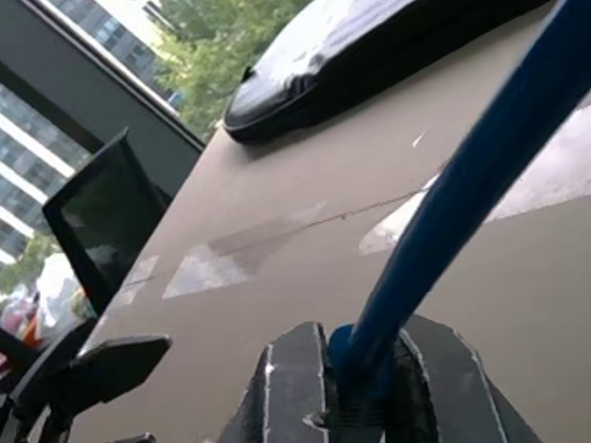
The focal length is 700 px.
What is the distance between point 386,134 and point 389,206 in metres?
0.083

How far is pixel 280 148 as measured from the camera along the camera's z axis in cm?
62.6

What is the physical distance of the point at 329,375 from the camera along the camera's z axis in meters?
0.078

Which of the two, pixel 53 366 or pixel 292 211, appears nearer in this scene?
pixel 53 366

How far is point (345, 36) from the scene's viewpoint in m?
0.583

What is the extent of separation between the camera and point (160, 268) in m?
0.679

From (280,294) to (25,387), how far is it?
0.176 meters

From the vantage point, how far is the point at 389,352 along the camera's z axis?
3.20 inches

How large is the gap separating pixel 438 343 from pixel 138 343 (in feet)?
0.852

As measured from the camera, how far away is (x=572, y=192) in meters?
0.291

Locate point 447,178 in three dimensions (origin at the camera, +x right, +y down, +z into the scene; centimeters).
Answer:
(1.4, -0.4, 6.6)

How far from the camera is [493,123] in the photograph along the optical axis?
0.062 meters

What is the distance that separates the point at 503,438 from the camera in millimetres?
68

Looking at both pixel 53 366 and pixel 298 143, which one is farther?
pixel 298 143

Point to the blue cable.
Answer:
(558,69)

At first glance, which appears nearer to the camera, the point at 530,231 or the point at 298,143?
the point at 530,231

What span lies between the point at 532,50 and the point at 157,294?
0.605m

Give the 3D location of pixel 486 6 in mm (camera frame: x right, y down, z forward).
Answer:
(131, -147, 484)
